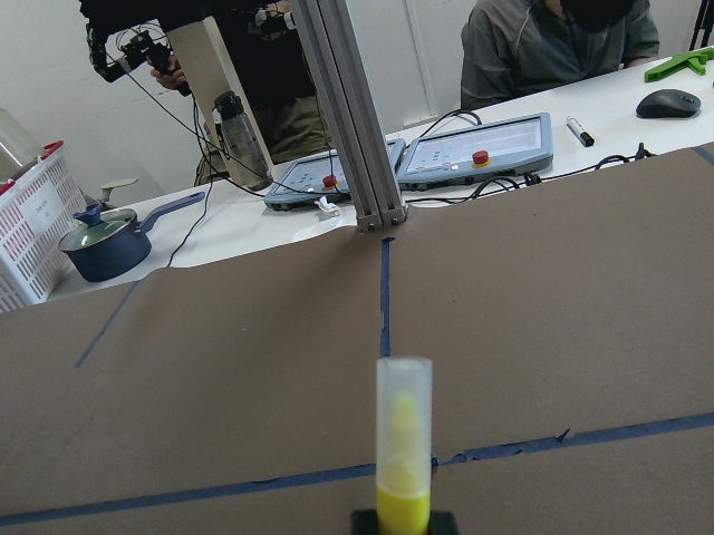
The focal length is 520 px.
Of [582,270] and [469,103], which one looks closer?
[582,270]

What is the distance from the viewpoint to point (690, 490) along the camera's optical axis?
0.312 m

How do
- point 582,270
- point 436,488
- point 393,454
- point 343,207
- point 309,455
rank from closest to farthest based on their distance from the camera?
point 393,454 < point 436,488 < point 309,455 < point 582,270 < point 343,207

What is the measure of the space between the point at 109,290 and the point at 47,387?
210mm

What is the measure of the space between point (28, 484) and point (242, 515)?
0.816 ft

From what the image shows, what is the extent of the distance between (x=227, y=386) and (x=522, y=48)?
4.050ft

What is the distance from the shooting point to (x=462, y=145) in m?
1.061

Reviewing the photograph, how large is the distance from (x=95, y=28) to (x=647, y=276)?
49.15 inches

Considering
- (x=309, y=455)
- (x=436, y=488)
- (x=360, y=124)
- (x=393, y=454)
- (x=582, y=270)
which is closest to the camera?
(x=393, y=454)

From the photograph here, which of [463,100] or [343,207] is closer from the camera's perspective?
[343,207]

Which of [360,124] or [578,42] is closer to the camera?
[360,124]

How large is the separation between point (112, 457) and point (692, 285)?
0.554m

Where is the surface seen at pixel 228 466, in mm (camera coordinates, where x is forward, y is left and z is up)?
(437, 110, -170)

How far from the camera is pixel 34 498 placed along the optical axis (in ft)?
1.546

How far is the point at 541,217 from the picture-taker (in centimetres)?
61.7

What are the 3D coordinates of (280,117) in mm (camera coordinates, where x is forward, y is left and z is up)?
(1574, 237, 453)

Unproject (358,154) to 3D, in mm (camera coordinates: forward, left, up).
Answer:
(642, 0, 139)

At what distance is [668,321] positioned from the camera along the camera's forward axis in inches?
16.85

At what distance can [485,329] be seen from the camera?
0.485 m

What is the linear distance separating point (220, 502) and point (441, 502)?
17.7 cm

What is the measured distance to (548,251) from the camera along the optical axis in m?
0.557

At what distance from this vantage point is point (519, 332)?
46.8 cm

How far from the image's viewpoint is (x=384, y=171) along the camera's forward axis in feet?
2.148
